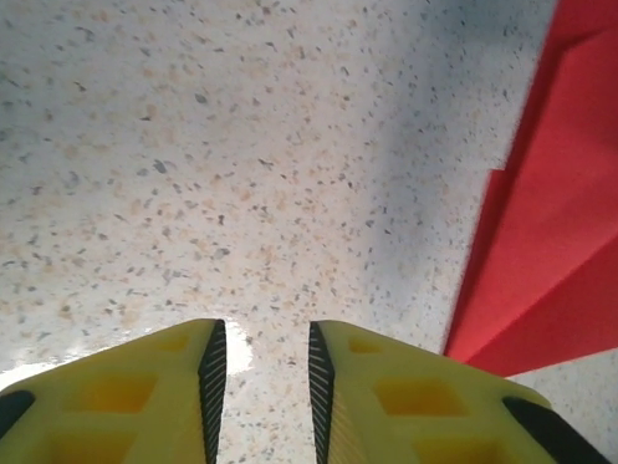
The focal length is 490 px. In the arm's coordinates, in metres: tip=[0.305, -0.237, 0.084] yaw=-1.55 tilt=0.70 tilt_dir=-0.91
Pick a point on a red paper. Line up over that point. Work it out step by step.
Red paper: pixel (572, 228)
Where the gripper would land: (139, 256)
Error right in the picture ≈ 0.123 m
Error up in the picture ≈ 0.007 m
Picture right, in the arm's axes = (cos(yaw), sin(yaw)) = (cos(-1.55), sin(-1.55)) = (0.021, -1.000)
Picture up, in the arm's axes = (-sin(yaw), cos(yaw)) = (1.000, 0.021)
Move = error right × picture right + error up × picture up = 0.123 × (0.021, -1.000) + 0.007 × (1.000, 0.021) = (0.010, -0.123) m
Goal = tip + move = (0.305, -0.237) + (0.010, -0.123) = (0.315, -0.360) m
Length of the move = √(0.010² + (-0.123)²) = 0.123 m
Lined up before the move (within 0.02 m)? 0.123 ≥ 0.02, so no
